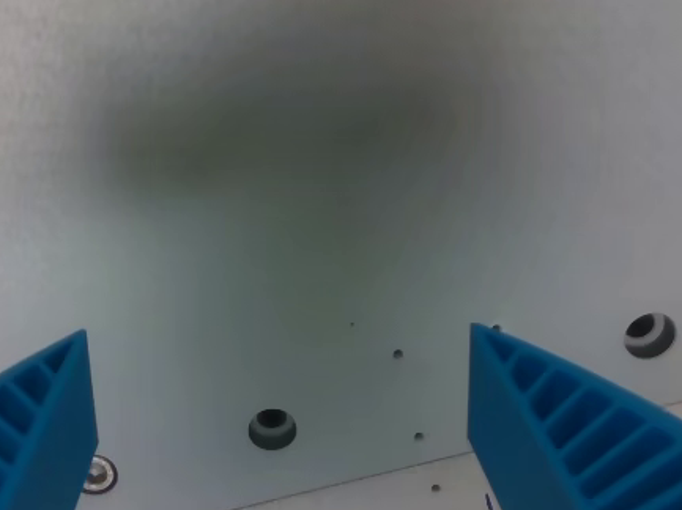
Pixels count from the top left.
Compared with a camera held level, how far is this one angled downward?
68 deg
